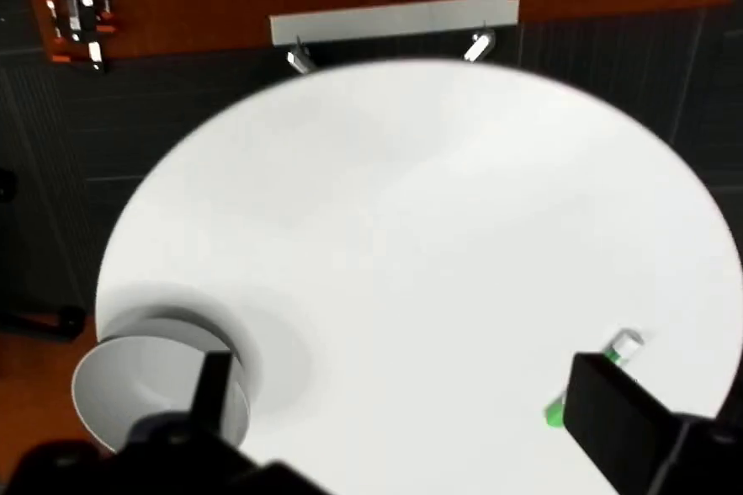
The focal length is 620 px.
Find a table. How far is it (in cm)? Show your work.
Pixel: (414, 211)
Edges: (122, 212), (737, 366)
Size in the image = √((737 − 122)² + (366 − 212)²) = 634 px
Actual size ≈ 56.2 cm
Distance from the camera = focal length × actual size ÷ size in the image = 620 × 56.2 ÷ 634 = 55.0 cm
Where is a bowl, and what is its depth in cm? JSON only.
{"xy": [178, 331], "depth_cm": 55.7}
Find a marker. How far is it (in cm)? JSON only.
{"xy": [626, 343], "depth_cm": 54.4}
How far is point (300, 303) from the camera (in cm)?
57.4
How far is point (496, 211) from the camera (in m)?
0.497
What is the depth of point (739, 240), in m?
1.313
